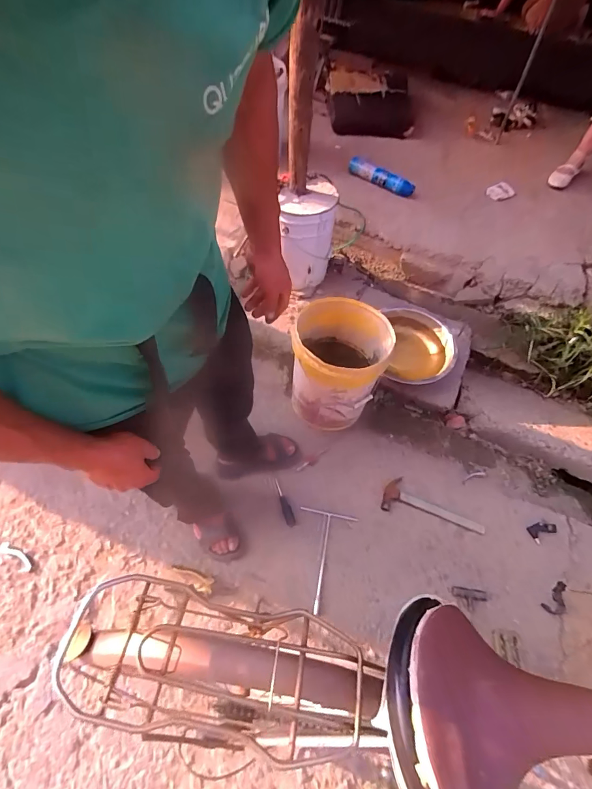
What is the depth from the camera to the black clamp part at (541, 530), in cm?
126.7
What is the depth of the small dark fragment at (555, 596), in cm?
113.1
